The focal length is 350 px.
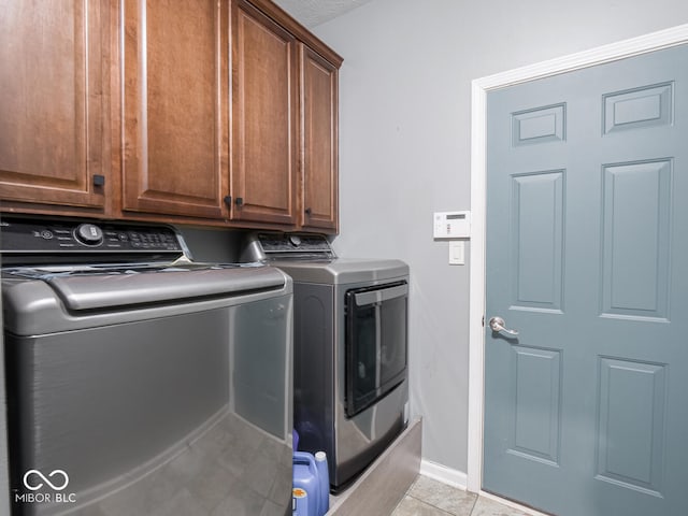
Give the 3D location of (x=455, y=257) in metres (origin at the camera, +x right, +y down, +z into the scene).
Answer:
(0.60, 0.00, 1.93)

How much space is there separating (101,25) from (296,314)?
4.05 ft

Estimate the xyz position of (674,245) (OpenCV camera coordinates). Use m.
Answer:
(1.34, -0.05, 1.44)

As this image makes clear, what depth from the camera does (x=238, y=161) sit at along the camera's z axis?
1.63m

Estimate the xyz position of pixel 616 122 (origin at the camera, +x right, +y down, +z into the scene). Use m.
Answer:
(1.17, -0.59, 1.53)

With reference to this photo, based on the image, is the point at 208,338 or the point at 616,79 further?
the point at 616,79

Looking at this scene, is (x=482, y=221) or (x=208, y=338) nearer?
(x=208, y=338)

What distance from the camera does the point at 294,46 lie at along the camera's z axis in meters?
1.93

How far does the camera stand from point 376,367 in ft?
5.66

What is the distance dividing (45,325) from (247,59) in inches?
57.6

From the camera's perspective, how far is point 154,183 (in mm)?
1312

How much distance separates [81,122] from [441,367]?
192 cm

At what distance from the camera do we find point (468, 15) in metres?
1.86

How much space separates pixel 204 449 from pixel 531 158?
5.85 feet

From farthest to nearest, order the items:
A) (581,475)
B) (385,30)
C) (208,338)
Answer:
(385,30), (581,475), (208,338)

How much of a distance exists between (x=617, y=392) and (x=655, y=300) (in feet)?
1.42

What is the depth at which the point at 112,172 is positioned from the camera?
1.21 meters

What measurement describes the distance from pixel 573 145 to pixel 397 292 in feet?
3.50

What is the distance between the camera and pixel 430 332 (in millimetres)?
2018

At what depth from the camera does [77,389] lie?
26.9 inches

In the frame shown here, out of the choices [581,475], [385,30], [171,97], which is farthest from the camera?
[385,30]

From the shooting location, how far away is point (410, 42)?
205 centimetres

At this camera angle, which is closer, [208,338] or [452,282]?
[208,338]
